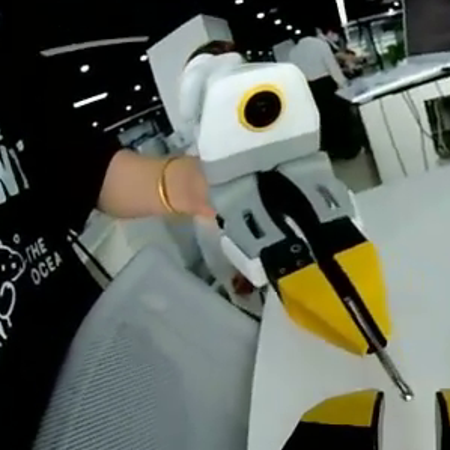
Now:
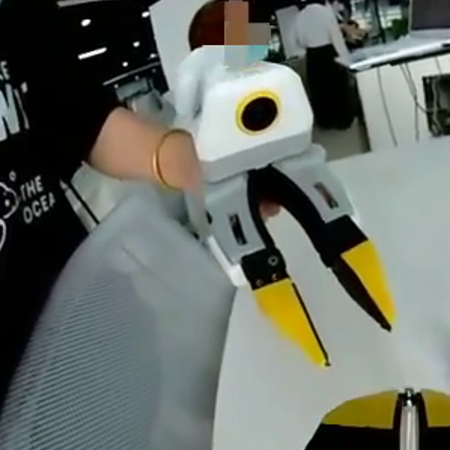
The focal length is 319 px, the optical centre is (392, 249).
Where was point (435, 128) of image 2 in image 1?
[442, 151]
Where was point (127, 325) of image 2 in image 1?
[150, 381]
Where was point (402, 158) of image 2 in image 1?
[413, 189]
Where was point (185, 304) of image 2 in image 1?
[208, 356]
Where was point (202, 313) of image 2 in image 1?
[226, 364]
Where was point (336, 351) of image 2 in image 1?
hidden
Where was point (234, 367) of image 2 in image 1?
[263, 419]
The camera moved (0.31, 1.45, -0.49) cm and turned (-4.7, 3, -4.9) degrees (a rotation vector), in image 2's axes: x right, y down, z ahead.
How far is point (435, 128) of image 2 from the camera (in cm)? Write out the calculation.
In image 1: (442, 151)
Lens distortion: too large to triangulate
Depth ~ 244.9 cm
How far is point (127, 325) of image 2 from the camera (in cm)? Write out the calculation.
In image 1: (150, 381)
Lens distortion: too large to triangulate
Depth ~ 22.1 cm
